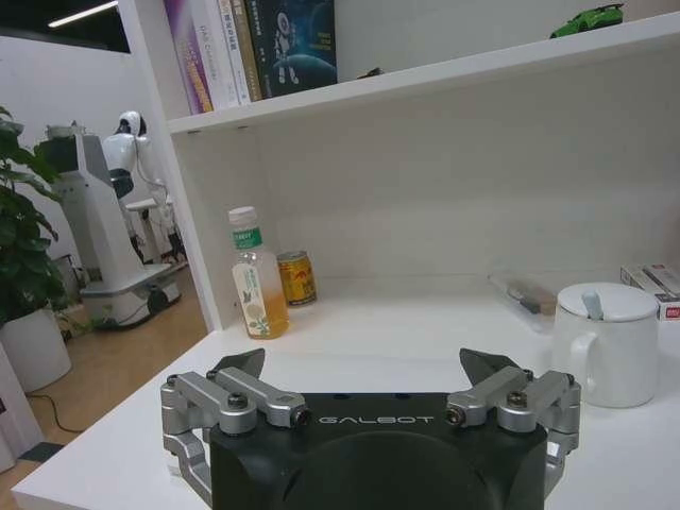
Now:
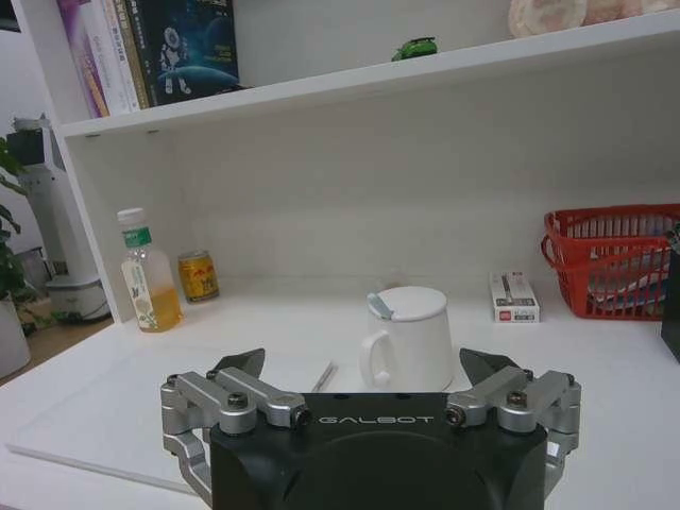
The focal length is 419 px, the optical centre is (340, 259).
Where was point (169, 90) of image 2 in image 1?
[282, 80]
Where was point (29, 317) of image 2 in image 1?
[65, 324]
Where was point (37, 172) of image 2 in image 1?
[71, 180]
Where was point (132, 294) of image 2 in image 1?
[242, 299]
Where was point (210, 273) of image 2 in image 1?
[310, 275]
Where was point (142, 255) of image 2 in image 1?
[253, 257]
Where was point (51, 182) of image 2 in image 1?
[85, 189]
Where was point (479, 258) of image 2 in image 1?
[605, 251]
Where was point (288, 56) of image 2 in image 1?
[394, 42]
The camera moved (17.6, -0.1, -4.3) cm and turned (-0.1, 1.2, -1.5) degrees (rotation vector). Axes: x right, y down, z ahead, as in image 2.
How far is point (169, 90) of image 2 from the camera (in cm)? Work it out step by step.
Match in image 1: (282, 80)
Lens distortion: small
Without the rotation = (282, 80) rotated by (0.1, -1.2, 1.5) degrees = (278, 77)
Parallax in x = 278 - 169 = 109 px
Pixels from centre = 278 - 340 = -62 px
Depth = (focal length * move right - pixels from centre * move ahead) / parallax = (419 * 17.6 - (-62) * (-4.3)) / 109 = (7374.4 - 266.6) / 109 = 7107.8 / 109 = 65.2 cm
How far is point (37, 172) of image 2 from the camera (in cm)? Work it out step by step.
Match in image 1: (71, 180)
Lens distortion: small
Without the rotation = (71, 180) rotated by (0.1, -1.2, 1.5) degrees = (61, 171)
Parallax in x = 61 - 37 = 24 px
Pixels from centre = 61 - 340 = -279 px
Depth = (focal length * move right - pixels from centre * move ahead) / parallax = (419 * 17.6 - (-279) * (-4.3)) / 24 = (7374.4 - 1199.7) / 24 = 6174.7 / 24 = 257.3 cm
